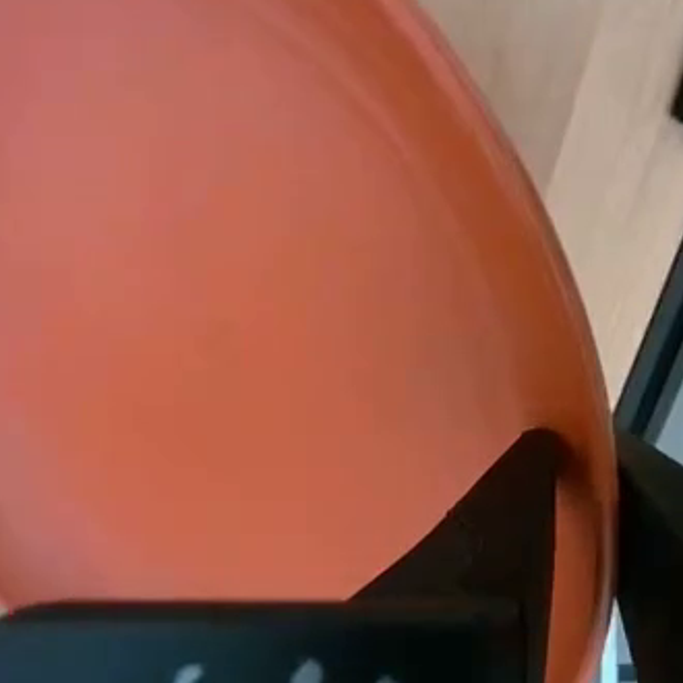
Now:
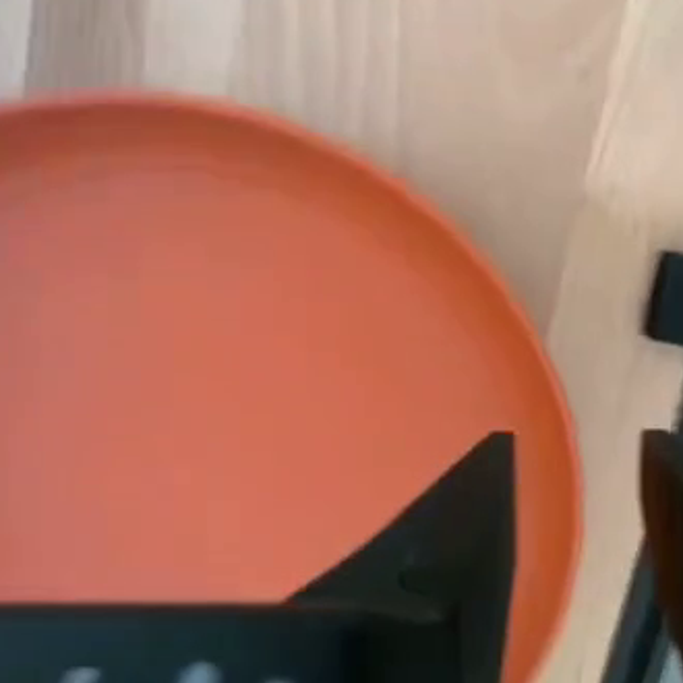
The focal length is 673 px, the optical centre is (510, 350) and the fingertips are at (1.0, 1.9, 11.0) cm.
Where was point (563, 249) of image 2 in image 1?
[598, 12]
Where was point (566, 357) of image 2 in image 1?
[589, 136]
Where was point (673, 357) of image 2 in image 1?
out of view
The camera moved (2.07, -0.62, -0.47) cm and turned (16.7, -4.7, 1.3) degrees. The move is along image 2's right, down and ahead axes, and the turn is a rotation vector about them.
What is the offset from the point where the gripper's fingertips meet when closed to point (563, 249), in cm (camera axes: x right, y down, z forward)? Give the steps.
In image 1: (598, 12)
Lens distortion: small
Without the rotation = (598, 12) rotated by (-16.7, 4.7, -1.3) degrees = (639, 227)
Disparity in x = 639 − 563 = 76 px
Pixels from centre = 639 − 510 = 129 px
Depth = (focal length × move right − pixels from centre × move ahead) / disparity = (673 × 2.07 − 129 × (-0.47)) / 76 = (1393.11 − (-60.63)) / 76 = 1453.74 / 76 = 19.1 cm
Right of the camera = (x − centre x) × depth / focal length = (563 − 510) × 19.1 / 673 = 1.5 cm
Down from the camera = (y − centre y) × depth / focal length = (249 − 350) × 19.1 / 673 = -2.9 cm
Offset = (right, down, depth) − fingertips = (1.5, -2.9, 19.1) − (1.0, 1.9, 11.0) = (0.5, -4.8, 8.1) cm
If I closed now, would that point be between the fingertips? no
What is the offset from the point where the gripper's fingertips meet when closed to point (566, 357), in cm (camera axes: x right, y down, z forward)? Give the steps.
In image 1: (589, 136)
Lens distortion: small
Without the rotation = (589, 136) rotated by (-16.7, 4.7, -1.3) degrees = (638, 335)
Disparity in x = 638 − 566 = 72 px
Pixels from centre = 638 − 510 = 128 px
Depth = (focal length × move right − pixels from centre × move ahead) / disparity = (673 × 2.07 − 128 × (-0.47)) / 72 = (1393.11 − (-60.16)) / 72 = 1453.27 / 72 = 20.2 cm
Right of the camera = (x − centre x) × depth / focal length = (566 − 510) × 20.2 / 673 = 1.7 cm
Down from the camera = (y − centre y) × depth / focal length = (357 − 350) × 20.2 / 673 = 0.2 cm
Offset = (right, down, depth) − fingertips = (1.7, 0.2, 20.2) − (1.0, 1.9, 11.0) = (0.7, -1.7, 9.2) cm
If I closed now, would that point be between the fingertips? no
